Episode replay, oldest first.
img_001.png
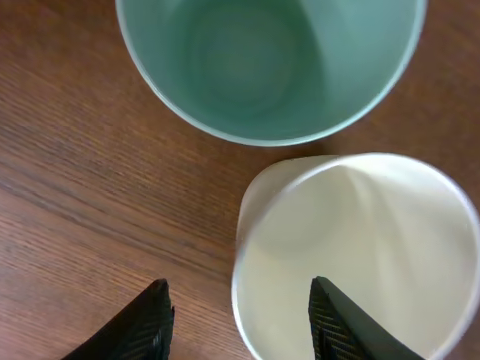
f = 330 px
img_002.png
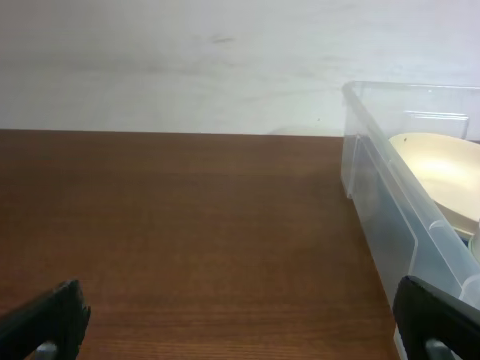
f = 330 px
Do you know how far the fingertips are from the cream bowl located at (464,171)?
439 millimetres

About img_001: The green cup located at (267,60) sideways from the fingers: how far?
right: 12 millimetres

